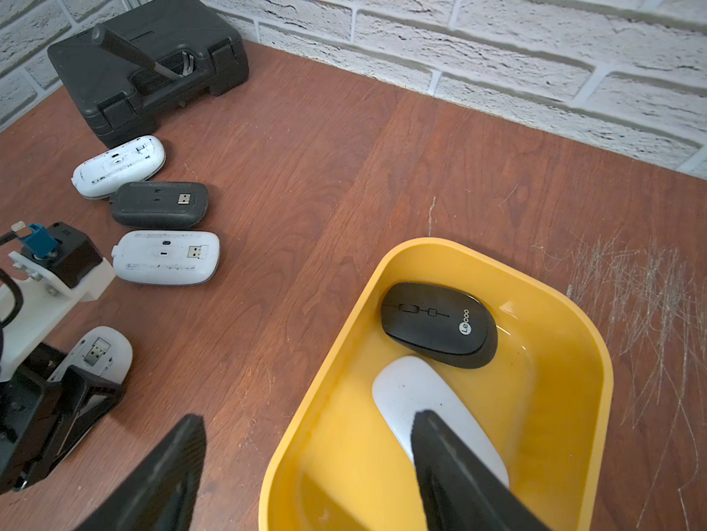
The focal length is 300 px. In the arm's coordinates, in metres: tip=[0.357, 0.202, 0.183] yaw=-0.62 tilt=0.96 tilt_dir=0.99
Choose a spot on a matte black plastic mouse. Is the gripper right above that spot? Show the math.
Matte black plastic mouse: at (435, 319)
Where the gripper would land: (322, 432)
Gap right in the picture ≈ 0.096 m
Gap up in the picture ≈ 0.079 m
Picture right, in the arm's axes = (cos(yaw), sin(yaw)) = (cos(-0.62), sin(-0.62)) = (0.814, -0.581)
Picture up, in the arm's axes = (-sin(yaw), cos(yaw)) = (0.581, 0.814)
Move = gap right × picture right + gap up × picture up = 0.096 × (0.814, -0.581) + 0.079 × (0.581, 0.814) = (0.124, 0.009) m
Goal = tip + move = (0.357, 0.202) + (0.124, 0.009) = (0.481, 0.211) m
Length of the move = √(0.124² + 0.009²) = 0.124 m
Lined up (within 0.02 m)? 0.124 ≥ 0.02, so no
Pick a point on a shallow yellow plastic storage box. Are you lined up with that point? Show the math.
Shallow yellow plastic storage box: at (340, 476)
Where the gripper would land: (322, 432)
Gap right in the picture ≈ 0.014 m
Gap up in the picture ≈ -0.028 m
Picture right, in the arm's axes = (cos(yaw), sin(yaw)) = (cos(-0.62), sin(-0.62)) = (0.814, -0.581)
Picture up, in the arm's axes = (-sin(yaw), cos(yaw)) = (0.581, 0.814)
Move = gap right × picture right + gap up × picture up = 0.014 × (0.814, -0.581) + (-0.028) × (0.581, 0.814) = (-0.005, -0.031) m
Goal = tip + move = (0.357, 0.202) + (-0.005, -0.031) = (0.352, 0.171) m
Length of the move = √((-0.005)² + (-0.031)²) = 0.031 m
Lined up (within 0.02 m)? 0.031 ≥ 0.02, so no
